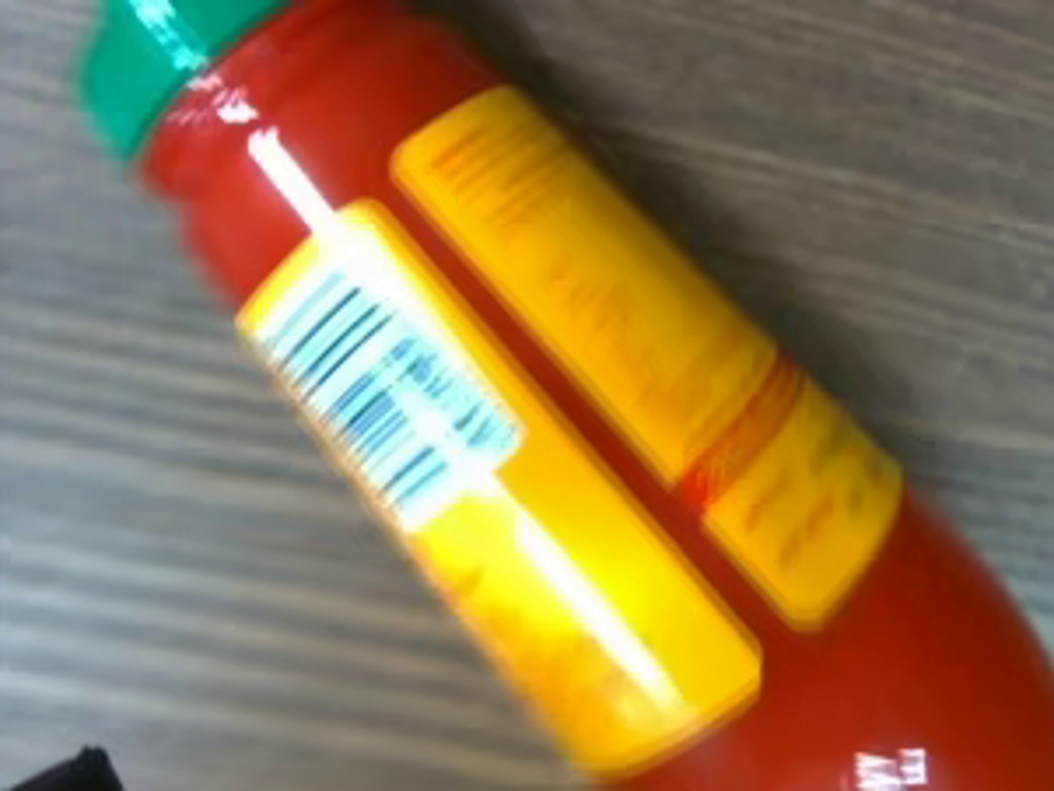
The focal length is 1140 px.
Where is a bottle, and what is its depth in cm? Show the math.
Position in the image: (772, 656)
Edges: (360, 492), (656, 234)
Span in the image = √((656 − 360)² + (492 − 234)²) = 393 px
Real span ≈ 4.7 cm
Depth = focal length × real span ÷ span in the image = 1140 × 4.7 ÷ 393 = 13.6 cm
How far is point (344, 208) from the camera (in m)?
0.127
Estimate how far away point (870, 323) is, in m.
0.177
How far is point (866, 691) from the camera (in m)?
0.128
